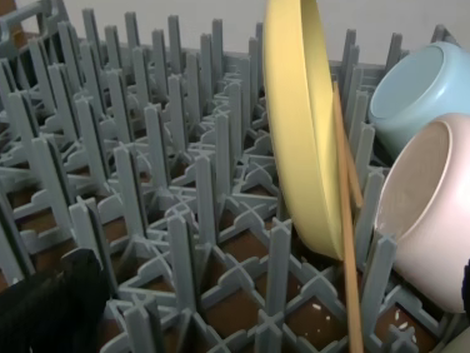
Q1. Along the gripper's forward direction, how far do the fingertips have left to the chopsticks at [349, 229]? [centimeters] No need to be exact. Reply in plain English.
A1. Moving straight along its axis, the tool tip reaches the level of the chopsticks at [349, 229] after 12 centimeters.

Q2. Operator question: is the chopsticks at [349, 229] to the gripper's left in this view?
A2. No

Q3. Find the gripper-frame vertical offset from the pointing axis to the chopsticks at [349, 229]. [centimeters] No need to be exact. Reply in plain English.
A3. In gripper coordinates, the vertical correction needed to align with the chopsticks at [349, 229] is 9 centimeters down.

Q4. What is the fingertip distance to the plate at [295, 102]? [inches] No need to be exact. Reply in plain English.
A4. The separation between the fingertips and the plate at [295, 102] measures 4 inches.

